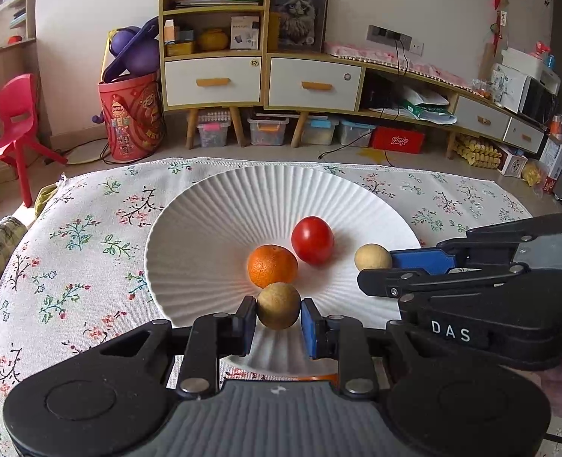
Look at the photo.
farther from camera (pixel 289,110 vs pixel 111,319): pixel 289,110
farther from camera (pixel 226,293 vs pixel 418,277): pixel 226,293
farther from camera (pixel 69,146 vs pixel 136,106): pixel 69,146
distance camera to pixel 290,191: 0.27 m
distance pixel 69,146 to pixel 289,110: 1.16 m
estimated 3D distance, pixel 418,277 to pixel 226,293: 0.12 m
